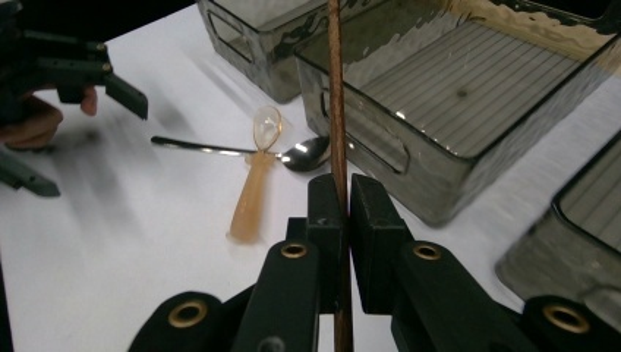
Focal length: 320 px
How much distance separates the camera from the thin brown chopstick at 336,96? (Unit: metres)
Around 0.117 metres.
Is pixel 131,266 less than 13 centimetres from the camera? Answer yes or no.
No.
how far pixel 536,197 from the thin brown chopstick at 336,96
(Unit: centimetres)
Around 19.0 centimetres.
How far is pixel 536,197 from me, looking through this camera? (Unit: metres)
Around 0.224 metres.
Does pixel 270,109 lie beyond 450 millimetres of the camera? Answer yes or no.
No.
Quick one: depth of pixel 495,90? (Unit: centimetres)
Around 29.2 centimetres.
